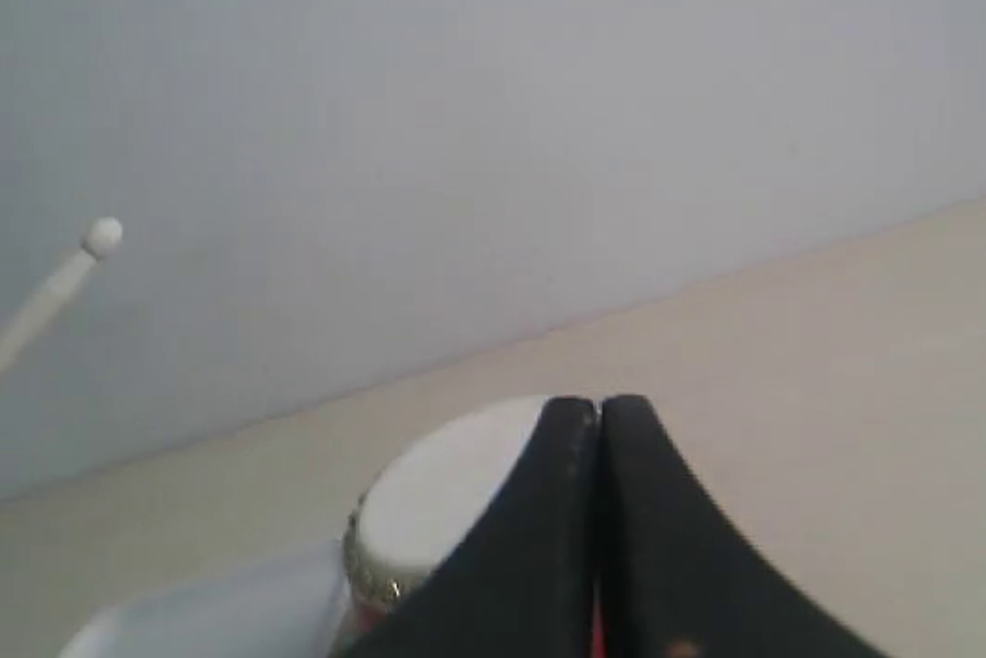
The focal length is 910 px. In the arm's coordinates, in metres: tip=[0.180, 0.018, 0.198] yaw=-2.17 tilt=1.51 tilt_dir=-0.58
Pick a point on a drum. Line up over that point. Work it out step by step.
Drum: pixel (436, 516)
Going straight down, the gripper lands: below the picture
Gap right in the picture ≈ -0.109 m
Gap up in the picture ≈ 0.175 m
Picture right, in the arm's axes = (cos(yaw), sin(yaw)) = (cos(-2.17), sin(-2.17)) = (-0.564, -0.826)
Picture up, in the arm's axes = (-sin(yaw), cos(yaw)) = (0.826, -0.564)
Move = gap right × picture right + gap up × picture up = -0.109 × (-0.564, -0.826) + 0.175 × (0.826, -0.564) = (0.206, -0.009) m
New position = tip + move = (0.180, 0.018) + (0.206, -0.009) = (0.386, 0.009) m
Length of the move = √(0.206² + (-0.009)²) = 0.206 m
Lined up before the move (within 0.02 m)? 0.206 ≥ 0.02, so no
